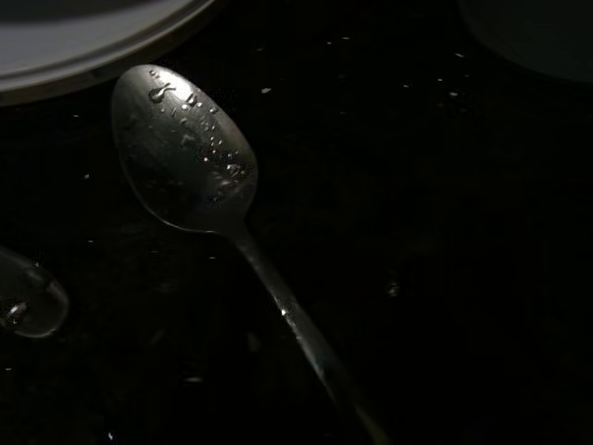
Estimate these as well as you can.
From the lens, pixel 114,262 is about 12.7 cm away.
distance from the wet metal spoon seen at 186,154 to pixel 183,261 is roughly 3.5 cm
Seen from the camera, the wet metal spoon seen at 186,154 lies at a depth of 11.8 cm.
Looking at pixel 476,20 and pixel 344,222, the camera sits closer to pixel 344,222.
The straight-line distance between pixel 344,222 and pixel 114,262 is 8.0 cm.
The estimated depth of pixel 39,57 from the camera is 16.1 cm.
